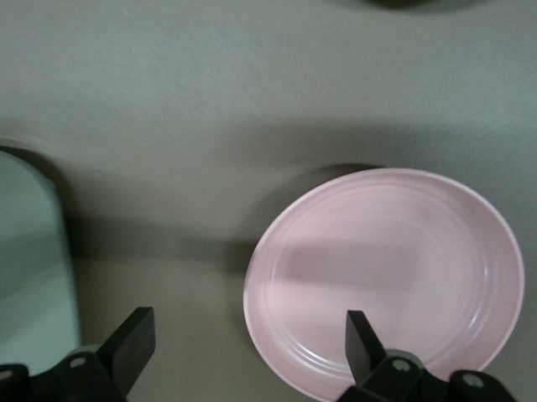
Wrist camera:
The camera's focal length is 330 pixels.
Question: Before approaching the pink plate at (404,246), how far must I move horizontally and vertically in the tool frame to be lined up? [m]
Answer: 0.111 m right; 0.023 m up.

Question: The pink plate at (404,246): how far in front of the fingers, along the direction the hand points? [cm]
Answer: Around 8.5 cm.

